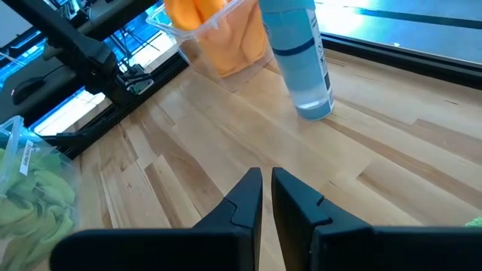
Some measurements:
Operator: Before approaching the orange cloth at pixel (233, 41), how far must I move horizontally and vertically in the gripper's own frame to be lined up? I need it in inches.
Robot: You'd move 1.3 in to the left and 2.4 in up.
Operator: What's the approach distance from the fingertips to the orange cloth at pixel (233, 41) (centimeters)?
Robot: About 39.1 cm.
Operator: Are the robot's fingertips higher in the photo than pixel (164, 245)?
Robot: Yes.
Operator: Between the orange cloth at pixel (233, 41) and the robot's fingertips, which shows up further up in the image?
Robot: In the image, the orange cloth at pixel (233, 41) appears further up.
